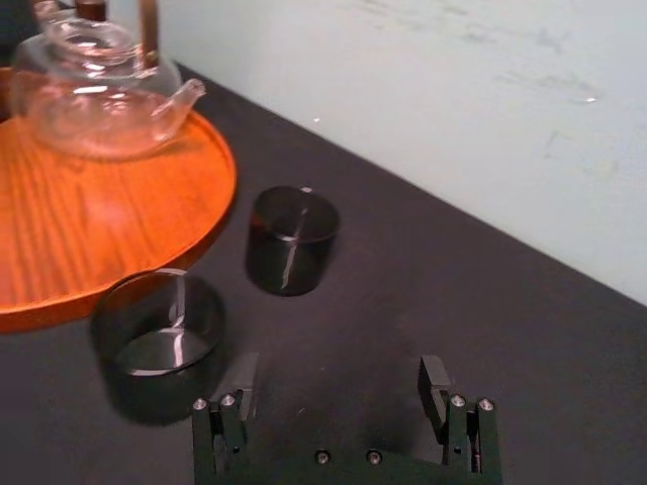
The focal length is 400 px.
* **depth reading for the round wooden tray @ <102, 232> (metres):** 0.303
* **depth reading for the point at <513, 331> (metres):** 0.336
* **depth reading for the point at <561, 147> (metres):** 0.397
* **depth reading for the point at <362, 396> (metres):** 0.259
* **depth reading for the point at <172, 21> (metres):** 0.552
